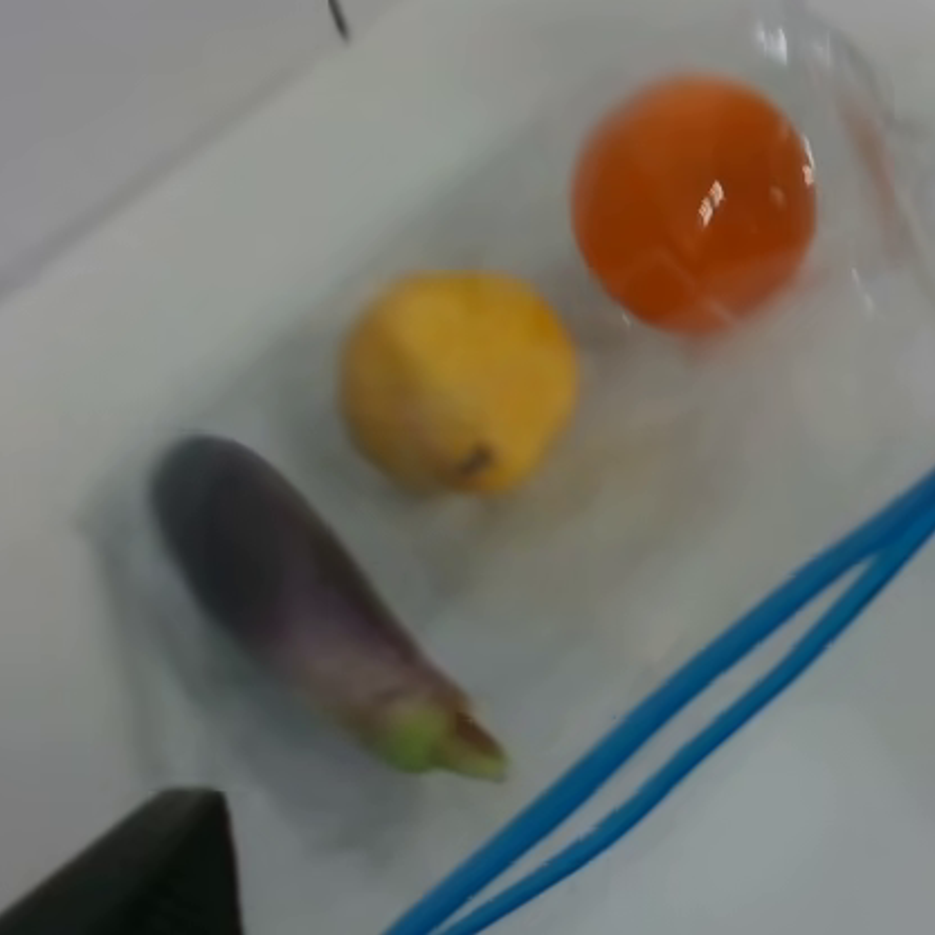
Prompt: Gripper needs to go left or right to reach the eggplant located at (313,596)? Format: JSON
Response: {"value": "left"}

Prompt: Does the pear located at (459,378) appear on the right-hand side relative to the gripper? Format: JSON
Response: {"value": false}

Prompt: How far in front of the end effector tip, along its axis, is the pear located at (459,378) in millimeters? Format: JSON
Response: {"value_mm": 274}

